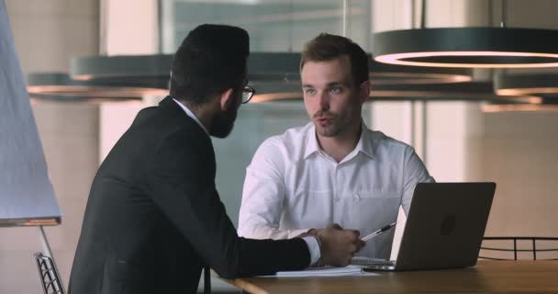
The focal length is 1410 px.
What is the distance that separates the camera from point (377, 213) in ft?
17.4

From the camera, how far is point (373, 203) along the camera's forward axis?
5330 mm

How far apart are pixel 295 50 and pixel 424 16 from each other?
107 centimetres

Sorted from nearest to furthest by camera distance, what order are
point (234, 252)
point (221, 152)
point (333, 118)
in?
point (234, 252), point (333, 118), point (221, 152)

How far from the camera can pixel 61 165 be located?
8391mm

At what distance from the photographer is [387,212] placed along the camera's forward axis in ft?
17.5

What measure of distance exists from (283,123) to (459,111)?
131 centimetres

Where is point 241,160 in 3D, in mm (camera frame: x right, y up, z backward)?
(-227, -81, -8572)

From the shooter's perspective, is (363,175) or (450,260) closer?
(450,260)

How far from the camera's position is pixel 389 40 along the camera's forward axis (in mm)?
6499

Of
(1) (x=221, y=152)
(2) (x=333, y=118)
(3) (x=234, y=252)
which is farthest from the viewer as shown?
(1) (x=221, y=152)

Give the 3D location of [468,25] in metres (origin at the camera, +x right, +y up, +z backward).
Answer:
(1.24, 0.80, -9.23)

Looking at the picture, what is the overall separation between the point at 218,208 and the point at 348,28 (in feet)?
16.7

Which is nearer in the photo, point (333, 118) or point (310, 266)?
point (310, 266)

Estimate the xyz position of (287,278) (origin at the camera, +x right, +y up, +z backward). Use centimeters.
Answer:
(2, -37, -394)

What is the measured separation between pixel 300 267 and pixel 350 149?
1381 mm

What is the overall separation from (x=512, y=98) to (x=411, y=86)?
38.8 inches

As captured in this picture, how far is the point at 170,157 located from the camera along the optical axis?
3.78 metres

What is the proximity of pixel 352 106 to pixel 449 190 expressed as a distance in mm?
1110

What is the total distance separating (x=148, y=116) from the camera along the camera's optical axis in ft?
13.2

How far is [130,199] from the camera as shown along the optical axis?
3.86 m

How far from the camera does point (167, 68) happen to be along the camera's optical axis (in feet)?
27.7
